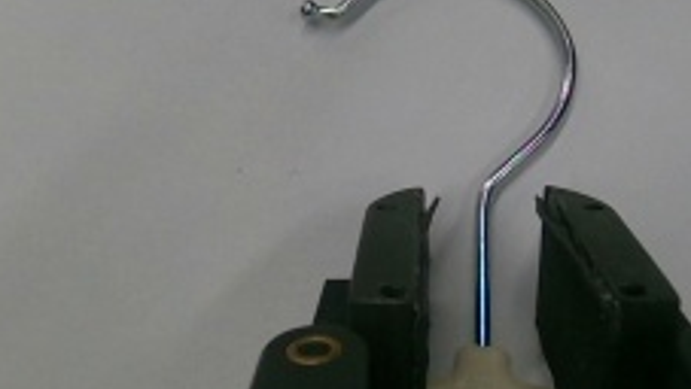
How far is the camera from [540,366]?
0.335 feet

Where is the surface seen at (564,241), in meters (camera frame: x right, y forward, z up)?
(0.027, 0.080, -0.006)

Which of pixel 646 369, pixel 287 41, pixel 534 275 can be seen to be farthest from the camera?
pixel 287 41

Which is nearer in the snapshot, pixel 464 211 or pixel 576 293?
pixel 576 293

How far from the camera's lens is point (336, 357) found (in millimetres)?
67

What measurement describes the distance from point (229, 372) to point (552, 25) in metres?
0.087

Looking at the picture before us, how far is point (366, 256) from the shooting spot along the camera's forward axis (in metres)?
0.079

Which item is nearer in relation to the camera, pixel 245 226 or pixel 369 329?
pixel 369 329

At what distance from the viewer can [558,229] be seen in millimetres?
83

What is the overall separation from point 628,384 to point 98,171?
96 millimetres

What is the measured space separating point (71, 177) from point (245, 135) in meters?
0.031

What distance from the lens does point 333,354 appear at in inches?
2.65

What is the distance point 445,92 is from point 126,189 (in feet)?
0.197

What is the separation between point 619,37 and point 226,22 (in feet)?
0.252

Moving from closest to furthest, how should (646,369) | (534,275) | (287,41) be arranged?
(646,369) → (534,275) → (287,41)

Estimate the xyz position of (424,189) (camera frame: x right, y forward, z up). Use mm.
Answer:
(14, 111, 1)

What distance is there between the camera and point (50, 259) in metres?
0.117

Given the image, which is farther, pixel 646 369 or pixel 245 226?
pixel 245 226

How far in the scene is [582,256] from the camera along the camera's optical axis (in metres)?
0.075

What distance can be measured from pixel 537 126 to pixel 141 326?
0.077 m

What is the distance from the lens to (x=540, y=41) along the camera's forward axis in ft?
0.411

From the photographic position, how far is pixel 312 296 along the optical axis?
11.0 cm

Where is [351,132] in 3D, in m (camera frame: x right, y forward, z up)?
(0.001, 0.121, 0.011)
